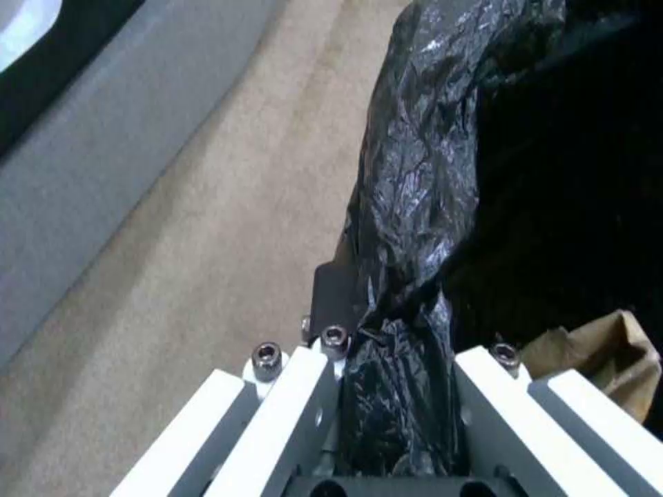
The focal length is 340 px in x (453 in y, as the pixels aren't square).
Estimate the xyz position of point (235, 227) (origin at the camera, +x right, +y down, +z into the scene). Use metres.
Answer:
(-0.152, -0.029, 0.524)

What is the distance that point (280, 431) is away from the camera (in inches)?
2.76

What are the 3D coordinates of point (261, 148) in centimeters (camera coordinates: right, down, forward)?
(-12.6, -13.6, 59.0)

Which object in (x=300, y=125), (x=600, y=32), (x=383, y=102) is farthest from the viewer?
(x=300, y=125)

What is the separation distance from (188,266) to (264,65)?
13.97 inches

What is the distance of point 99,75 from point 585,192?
45.5 centimetres

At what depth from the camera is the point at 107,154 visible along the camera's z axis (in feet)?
1.37

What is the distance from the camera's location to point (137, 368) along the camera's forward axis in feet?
1.41

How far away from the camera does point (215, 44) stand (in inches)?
21.36

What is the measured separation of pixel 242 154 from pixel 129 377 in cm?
30.7

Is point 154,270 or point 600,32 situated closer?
point 600,32

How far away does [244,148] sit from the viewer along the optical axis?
58.7 cm

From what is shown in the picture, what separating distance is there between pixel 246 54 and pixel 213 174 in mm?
207

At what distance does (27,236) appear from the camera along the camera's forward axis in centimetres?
36.9

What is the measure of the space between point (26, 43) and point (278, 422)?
12.17 inches

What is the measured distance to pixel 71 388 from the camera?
1.356ft

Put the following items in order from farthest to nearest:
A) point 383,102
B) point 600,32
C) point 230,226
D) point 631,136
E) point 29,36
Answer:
1. point 230,226
2. point 29,36
3. point 631,136
4. point 600,32
5. point 383,102

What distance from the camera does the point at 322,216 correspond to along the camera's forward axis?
21.51 inches

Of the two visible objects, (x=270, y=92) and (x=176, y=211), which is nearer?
(x=176, y=211)

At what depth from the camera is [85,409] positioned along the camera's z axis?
406 millimetres

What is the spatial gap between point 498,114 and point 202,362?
0.41m

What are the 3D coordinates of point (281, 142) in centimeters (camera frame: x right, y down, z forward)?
(-9.2, -14.7, 60.0)
